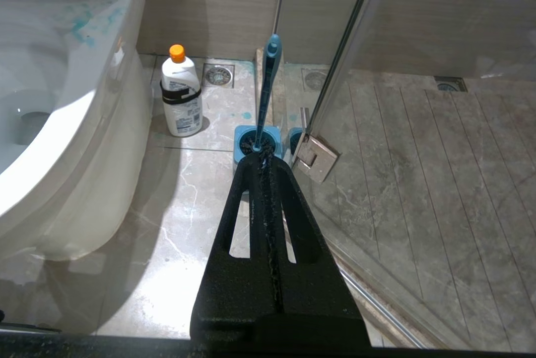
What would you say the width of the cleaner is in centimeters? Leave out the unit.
8.9
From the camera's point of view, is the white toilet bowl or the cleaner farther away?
cleaner
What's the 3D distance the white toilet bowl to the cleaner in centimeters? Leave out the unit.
36.3
